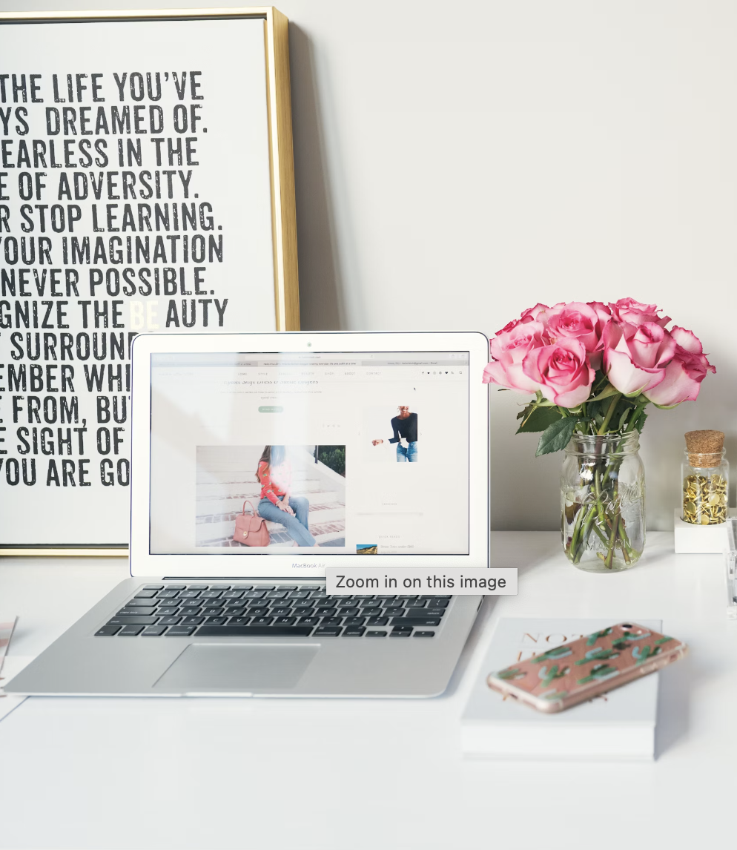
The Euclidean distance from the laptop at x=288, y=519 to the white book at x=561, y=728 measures 37.2 cm.
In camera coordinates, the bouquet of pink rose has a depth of 114.7 cm.
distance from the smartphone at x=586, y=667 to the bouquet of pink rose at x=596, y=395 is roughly 30.6 cm
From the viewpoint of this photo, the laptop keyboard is 108.4 cm away.
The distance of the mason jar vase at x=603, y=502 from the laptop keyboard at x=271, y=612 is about 30.7 cm.
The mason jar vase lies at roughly 116.4 cm from the camera.
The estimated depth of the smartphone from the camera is 91.3 cm.
